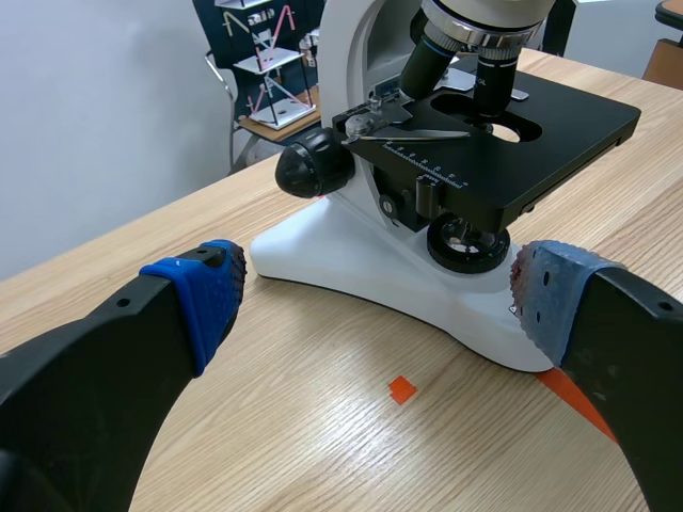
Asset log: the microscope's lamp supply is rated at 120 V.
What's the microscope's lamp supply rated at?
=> The lamp supply is rated at 120 V.
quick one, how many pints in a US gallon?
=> 8 pints
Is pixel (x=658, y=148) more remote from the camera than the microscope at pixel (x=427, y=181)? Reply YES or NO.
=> YES.
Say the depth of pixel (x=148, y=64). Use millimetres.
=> Approximately 1175 mm.
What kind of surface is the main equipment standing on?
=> It's standing on a light wood-grain tabletop.
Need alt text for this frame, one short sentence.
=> A white and black microscope on a wooden table, seen between two gripper fingers with blue pads.
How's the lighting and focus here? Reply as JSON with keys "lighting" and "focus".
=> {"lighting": "bright and even", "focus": "mostly sharp"}
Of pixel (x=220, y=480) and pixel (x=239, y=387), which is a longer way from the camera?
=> Pixel (x=239, y=387).
